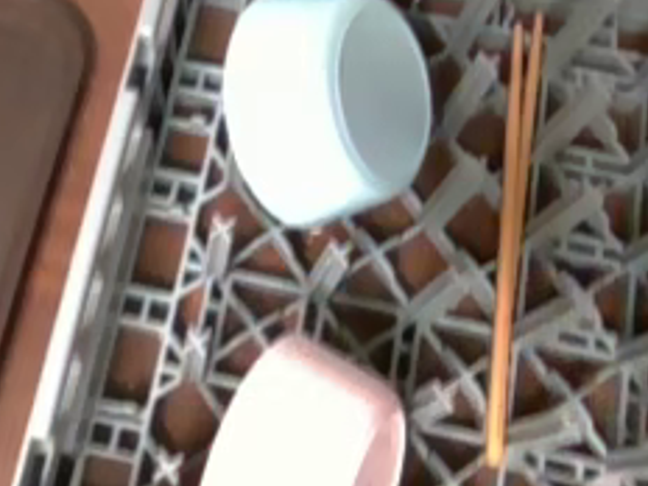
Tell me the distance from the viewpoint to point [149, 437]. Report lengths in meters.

Looks like 0.445 meters.

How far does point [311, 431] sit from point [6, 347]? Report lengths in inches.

It comes to 7.7 inches.

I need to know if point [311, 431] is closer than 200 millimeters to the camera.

nope

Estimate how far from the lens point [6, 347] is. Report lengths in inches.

Point [6, 347] sits about 18.0 inches away.

